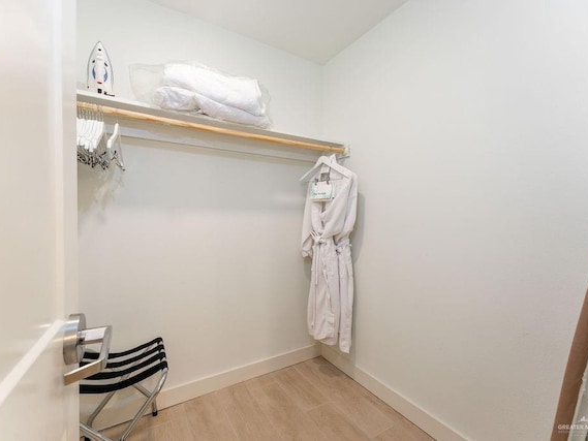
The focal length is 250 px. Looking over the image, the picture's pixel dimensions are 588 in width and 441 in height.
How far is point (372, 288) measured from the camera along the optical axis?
1.66 m

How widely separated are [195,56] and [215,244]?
117cm

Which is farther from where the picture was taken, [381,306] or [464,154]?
[381,306]

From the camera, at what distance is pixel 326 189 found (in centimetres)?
167

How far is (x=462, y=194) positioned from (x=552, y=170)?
0.31m

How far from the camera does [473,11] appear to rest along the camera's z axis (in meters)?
1.19

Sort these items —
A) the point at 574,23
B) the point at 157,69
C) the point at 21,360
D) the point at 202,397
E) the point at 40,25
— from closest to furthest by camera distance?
the point at 21,360, the point at 40,25, the point at 574,23, the point at 157,69, the point at 202,397

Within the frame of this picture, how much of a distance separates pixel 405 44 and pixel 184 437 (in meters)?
2.44

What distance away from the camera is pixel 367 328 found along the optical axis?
66.2 inches

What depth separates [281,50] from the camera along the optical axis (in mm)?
1826

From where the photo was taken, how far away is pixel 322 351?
2028 millimetres

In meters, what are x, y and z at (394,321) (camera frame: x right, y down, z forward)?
(0.60, 0.61, 1.52)

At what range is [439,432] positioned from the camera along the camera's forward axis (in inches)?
51.0

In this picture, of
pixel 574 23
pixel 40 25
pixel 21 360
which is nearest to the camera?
pixel 21 360

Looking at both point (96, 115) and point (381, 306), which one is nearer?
point (96, 115)

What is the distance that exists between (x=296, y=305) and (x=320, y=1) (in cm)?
195

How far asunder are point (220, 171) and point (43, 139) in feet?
3.99

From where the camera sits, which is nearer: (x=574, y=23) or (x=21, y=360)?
(x=21, y=360)

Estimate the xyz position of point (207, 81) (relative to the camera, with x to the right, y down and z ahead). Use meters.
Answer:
(-0.45, -0.72, 1.29)

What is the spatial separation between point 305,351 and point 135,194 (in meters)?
1.63

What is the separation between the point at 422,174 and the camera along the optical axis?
1.39m

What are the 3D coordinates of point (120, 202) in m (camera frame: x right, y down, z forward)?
(-0.93, -0.09, 1.31)

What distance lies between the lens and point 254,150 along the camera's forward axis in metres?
1.66
